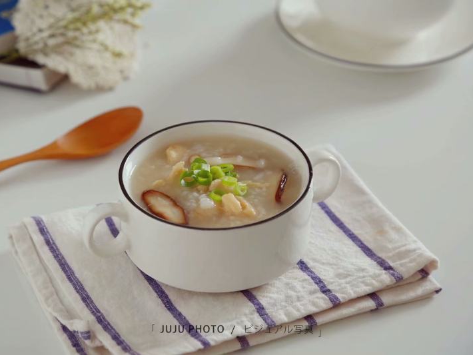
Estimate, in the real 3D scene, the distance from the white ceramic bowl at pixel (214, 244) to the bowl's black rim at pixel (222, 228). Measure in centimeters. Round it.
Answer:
1
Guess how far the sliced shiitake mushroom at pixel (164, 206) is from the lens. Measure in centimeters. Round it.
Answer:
67
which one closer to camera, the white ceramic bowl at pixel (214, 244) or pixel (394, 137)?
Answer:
white ceramic bowl at pixel (214, 244)
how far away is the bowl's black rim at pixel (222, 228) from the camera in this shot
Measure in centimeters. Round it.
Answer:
64
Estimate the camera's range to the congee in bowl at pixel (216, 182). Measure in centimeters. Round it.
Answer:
68
